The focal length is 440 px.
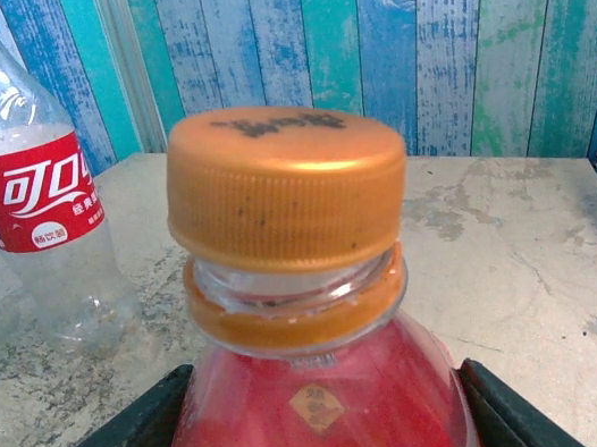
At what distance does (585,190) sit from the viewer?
1.588 feet

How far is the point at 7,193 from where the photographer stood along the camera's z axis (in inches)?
10.65

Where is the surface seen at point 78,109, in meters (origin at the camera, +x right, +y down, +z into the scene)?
(-0.335, -0.174, 0.697)

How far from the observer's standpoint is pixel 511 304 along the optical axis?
0.340 m

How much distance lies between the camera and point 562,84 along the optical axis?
57.8 centimetres

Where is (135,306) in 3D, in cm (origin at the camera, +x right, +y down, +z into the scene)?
(-14.0, 7.2, 38.8)

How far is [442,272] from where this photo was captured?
1.269 feet

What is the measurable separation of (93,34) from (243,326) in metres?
0.787

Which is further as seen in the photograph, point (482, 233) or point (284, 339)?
point (482, 233)

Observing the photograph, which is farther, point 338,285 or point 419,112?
point 419,112

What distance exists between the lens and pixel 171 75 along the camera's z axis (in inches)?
30.38

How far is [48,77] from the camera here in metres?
0.647

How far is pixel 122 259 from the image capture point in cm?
48.0

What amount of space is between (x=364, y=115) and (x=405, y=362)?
25.68 inches

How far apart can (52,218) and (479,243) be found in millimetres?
357

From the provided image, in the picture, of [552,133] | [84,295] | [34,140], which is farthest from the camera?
[552,133]

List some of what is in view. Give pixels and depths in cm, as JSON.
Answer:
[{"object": "red-wrapped bottle", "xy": [322, 415], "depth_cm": 6.7}]

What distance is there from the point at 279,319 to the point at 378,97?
2.133 feet
